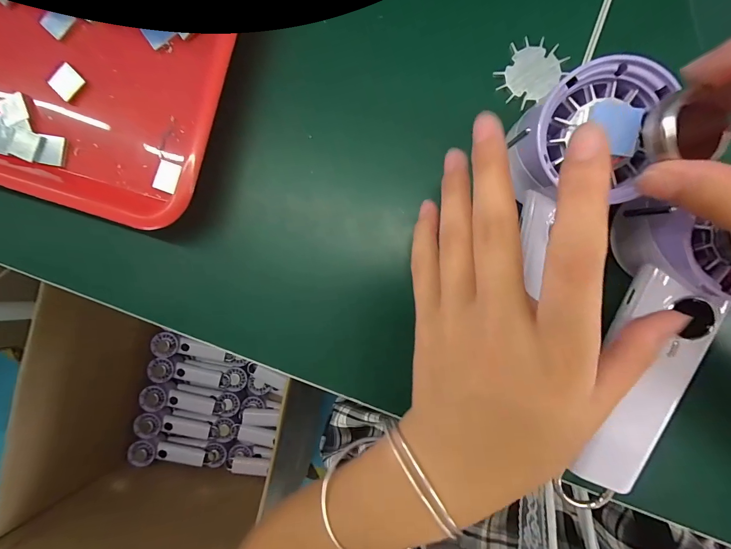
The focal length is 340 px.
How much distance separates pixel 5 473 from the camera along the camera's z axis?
0.479 meters

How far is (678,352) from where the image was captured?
169mm

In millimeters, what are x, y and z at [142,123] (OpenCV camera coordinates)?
(-155, -105, 234)

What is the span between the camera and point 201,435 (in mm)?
805

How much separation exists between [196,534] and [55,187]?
0.870 m

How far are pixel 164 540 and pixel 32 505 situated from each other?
0.275m

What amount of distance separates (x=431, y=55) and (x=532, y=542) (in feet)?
2.109

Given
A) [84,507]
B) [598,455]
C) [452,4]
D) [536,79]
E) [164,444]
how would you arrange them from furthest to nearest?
1. [164,444]
2. [84,507]
3. [452,4]
4. [536,79]
5. [598,455]

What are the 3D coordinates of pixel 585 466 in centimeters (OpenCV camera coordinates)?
(12.0, 10.4, 18.3)

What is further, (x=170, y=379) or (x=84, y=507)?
(x=170, y=379)

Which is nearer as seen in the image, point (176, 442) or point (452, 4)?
point (452, 4)

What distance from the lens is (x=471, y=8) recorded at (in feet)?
1.702

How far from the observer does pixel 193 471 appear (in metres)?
0.775

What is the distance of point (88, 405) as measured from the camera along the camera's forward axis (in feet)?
2.153

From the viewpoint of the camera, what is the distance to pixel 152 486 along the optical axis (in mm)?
696

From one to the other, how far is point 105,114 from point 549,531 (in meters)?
0.462

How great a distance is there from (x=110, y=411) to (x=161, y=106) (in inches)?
30.06

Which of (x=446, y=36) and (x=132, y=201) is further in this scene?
(x=446, y=36)

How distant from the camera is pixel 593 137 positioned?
0.109 meters

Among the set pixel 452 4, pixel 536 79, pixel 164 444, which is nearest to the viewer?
pixel 536 79

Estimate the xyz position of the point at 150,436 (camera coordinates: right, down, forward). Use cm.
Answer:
(-47.0, 35.4, 73.6)

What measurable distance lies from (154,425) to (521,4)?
3.421ft

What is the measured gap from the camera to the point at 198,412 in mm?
798
